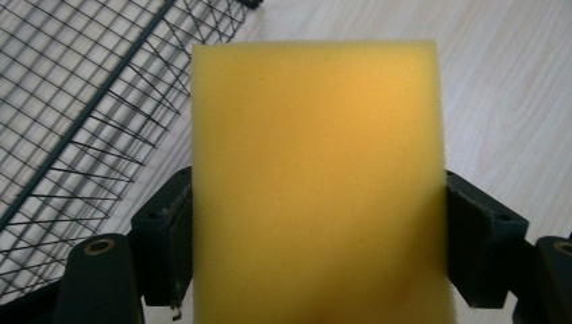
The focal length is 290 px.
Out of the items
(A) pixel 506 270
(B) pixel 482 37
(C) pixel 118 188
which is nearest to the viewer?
(A) pixel 506 270

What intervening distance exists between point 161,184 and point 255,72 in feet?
0.466

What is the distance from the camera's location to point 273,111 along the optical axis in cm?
7.5

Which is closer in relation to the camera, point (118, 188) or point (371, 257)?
point (371, 257)

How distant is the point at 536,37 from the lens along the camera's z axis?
21.1cm

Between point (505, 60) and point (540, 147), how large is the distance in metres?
0.066

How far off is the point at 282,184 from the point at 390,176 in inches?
1.10

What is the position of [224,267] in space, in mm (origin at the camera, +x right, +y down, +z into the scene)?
(-16, 27, 75)

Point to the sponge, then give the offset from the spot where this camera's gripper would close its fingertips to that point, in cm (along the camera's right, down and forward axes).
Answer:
(313, 182), offset (-0.3, -0.2, -3.9)

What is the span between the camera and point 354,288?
2.94 inches

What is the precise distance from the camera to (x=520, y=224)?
64 millimetres

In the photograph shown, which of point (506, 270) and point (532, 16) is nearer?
point (506, 270)

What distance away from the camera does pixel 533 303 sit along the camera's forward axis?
61 mm

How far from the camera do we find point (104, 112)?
195 millimetres

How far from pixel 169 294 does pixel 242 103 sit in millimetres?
50

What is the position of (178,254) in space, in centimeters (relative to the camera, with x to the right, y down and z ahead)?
(-2.6, 2.2, 7.0)

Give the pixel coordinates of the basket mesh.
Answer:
(74, 115)

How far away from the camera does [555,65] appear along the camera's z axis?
20.9cm

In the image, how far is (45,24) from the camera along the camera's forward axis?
0.202m
